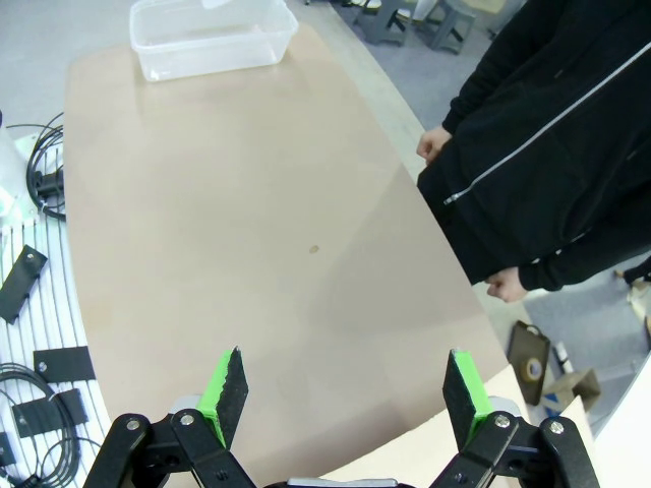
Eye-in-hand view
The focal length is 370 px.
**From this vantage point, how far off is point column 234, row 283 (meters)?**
0.505

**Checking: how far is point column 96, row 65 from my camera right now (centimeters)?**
60.2

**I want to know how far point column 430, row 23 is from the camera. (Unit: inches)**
106.0

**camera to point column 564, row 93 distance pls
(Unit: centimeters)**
45.8

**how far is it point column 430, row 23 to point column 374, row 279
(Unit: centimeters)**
307.1

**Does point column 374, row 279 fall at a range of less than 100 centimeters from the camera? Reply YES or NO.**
YES

